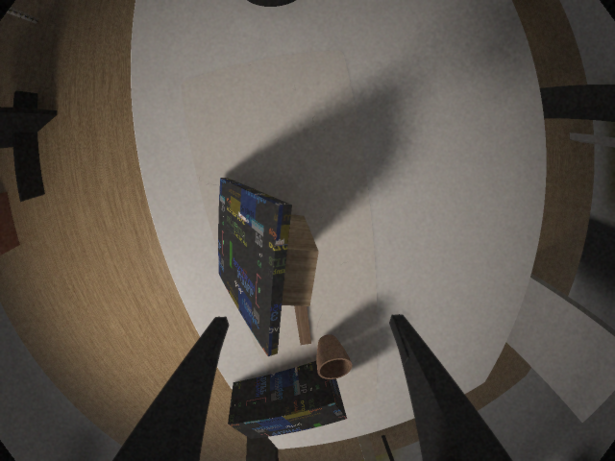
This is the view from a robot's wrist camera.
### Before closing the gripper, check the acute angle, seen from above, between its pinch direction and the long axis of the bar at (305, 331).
Roughly 86 degrees

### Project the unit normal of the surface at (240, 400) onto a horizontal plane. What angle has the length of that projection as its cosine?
Roughly 0 degrees

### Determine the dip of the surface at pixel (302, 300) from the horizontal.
Roughly 0 degrees

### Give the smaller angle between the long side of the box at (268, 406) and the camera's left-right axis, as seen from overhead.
Roughly 21 degrees

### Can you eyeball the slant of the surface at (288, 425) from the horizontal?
Roughly 0 degrees

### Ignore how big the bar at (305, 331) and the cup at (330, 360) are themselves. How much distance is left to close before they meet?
Roughly 1.1 cm

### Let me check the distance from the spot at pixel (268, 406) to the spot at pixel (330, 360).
Roughly 14.4 cm

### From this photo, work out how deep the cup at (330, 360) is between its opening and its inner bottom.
Roughly 5.6 cm

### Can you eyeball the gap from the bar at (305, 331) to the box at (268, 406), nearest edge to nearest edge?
Roughly 5.0 cm

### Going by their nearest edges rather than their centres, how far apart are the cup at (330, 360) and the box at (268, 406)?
Roughly 1.7 cm

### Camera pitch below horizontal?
Roughly 71 degrees

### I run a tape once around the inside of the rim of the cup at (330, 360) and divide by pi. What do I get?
Roughly 4.6 cm

